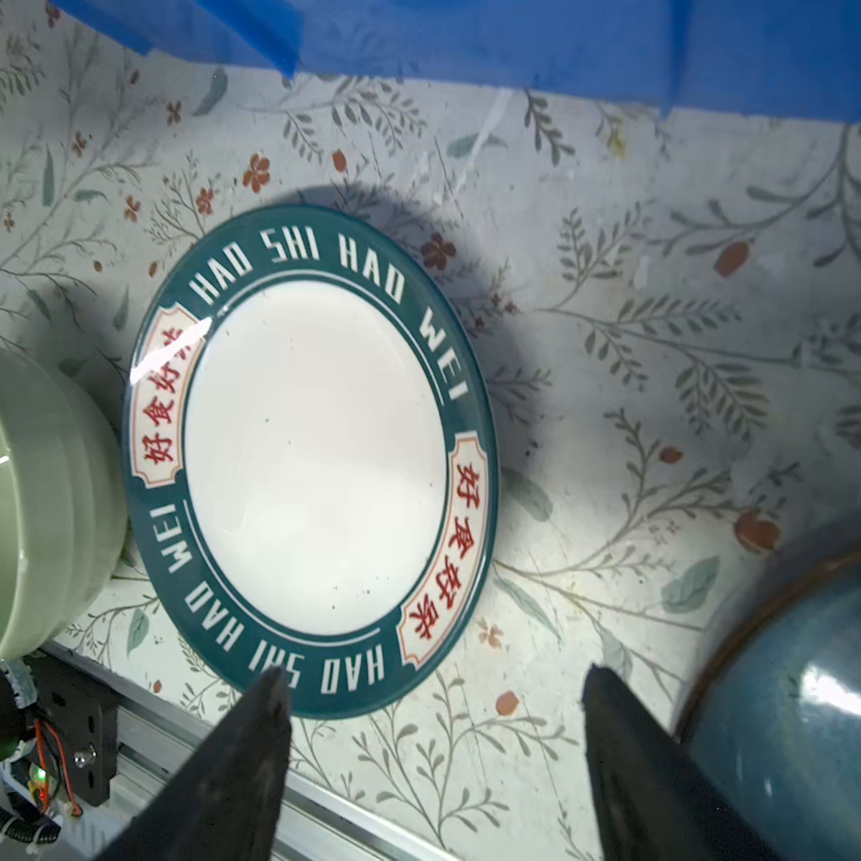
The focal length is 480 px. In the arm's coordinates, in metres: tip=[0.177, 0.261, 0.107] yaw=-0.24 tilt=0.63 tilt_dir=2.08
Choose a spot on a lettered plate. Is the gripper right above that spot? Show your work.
Lettered plate: at (313, 454)
Going straight down, the gripper lands at: (548, 560)
Error right in the image ≈ -0.102 m
Error up in the image ≈ 0.034 m
Image right, in the arm's axes = (cos(yaw), sin(yaw)) = (cos(-0.24), sin(-0.24)) = (0.971, -0.238)
Image up, in the arm's axes = (-sin(yaw), cos(yaw)) = (0.238, 0.971)
Move = error right * image right + error up * image up = -0.102 * (0.971, -0.238) + 0.034 * (0.238, 0.971) = (-0.091, 0.057) m
New position = tip + move = (0.177, 0.261) + (-0.091, 0.057) = (0.086, 0.318) m
Distance to move = sqrt((-0.091)^2 + 0.057^2) = 0.107 m
Lined up (within 0.02 m)? 0.107 >= 0.02, so no
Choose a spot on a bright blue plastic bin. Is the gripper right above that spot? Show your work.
Bright blue plastic bin: at (596, 45)
Going straight down, the gripper lands at: (548, 560)
Error right in the image ≈ 0.022 m
Error up in the image ≈ 0.145 m
Image right, in the arm's axes = (cos(yaw), sin(yaw)) = (cos(-0.24), sin(-0.24)) = (0.971, -0.238)
Image up, in the arm's axes = (-sin(yaw), cos(yaw)) = (0.238, 0.971)
Move = error right * image right + error up * image up = 0.022 * (0.971, -0.238) + 0.145 * (0.238, 0.971) = (0.056, 0.136) m
New position = tip + move = (0.177, 0.261) + (0.056, 0.136) = (0.233, 0.397) m
Distance to move = sqrt(0.056^2 + 0.136^2) = 0.147 m
Lined up (within 0.02 m)? 0.147 >= 0.02, so no
